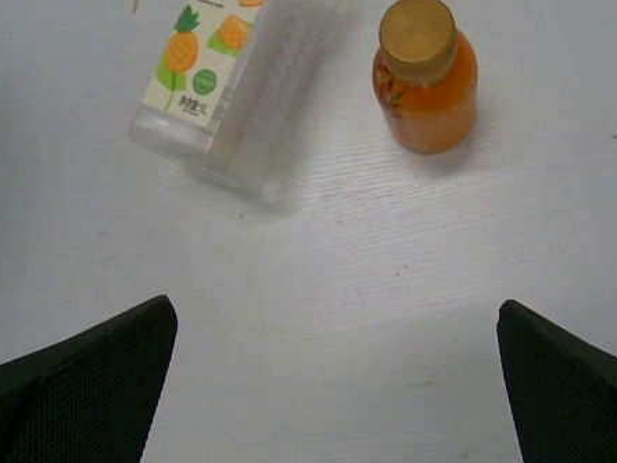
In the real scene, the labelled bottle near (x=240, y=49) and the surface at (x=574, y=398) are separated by 30.0 centimeters, point to point.
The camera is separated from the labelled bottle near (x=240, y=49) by 34.1 centimeters.
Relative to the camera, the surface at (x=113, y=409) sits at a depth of 11.7 centimeters.
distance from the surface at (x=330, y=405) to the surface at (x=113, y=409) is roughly 27.6 centimeters
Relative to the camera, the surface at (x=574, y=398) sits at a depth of 9.2 centimeters.
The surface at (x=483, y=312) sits 35.4 centimeters from the camera.
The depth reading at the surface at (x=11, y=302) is 45.7 centimeters.
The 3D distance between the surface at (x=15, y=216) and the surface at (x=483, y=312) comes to 38.1 centimeters.
